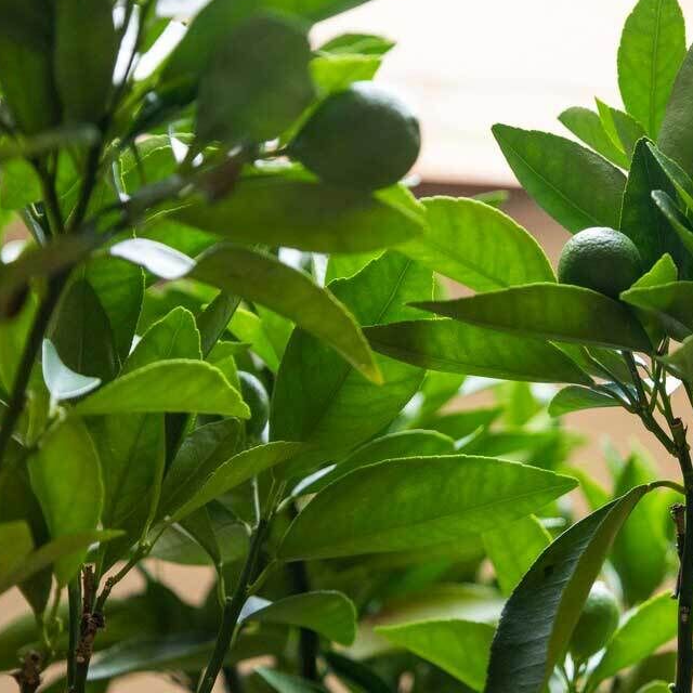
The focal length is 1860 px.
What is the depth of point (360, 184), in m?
0.42
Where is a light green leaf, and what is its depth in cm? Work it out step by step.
Pixel: (416, 505)
Edges: (286, 531), (575, 482)
Apparent size = √((575 - 286)² + (531 - 482)²) = 293 px
Real size ≈ 8.1 cm
Depth = focal length · real size / apparent size = 1860 · 8.1 / 293 = 51.4 cm
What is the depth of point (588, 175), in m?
0.51
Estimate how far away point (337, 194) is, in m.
0.42
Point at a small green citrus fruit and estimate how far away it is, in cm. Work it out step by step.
Pixel: (601, 261)
Edges: (559, 258), (642, 264)
Apparent size = √((642 - 559)² + (264 - 258)²) = 83 px
Real size ≈ 2.1 cm
Depth = focal length · real size / apparent size = 1860 · 2.1 / 83 = 47.1 cm
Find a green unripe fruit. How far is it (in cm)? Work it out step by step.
Pixel: (358, 139)
Edges: (287, 147), (420, 131)
Apparent size = √((420 - 287)² + (147 - 131)²) = 134 px
Real size ≈ 3.0 cm
Depth = focal length · real size / apparent size = 1860 · 3.0 / 134 = 41.6 cm
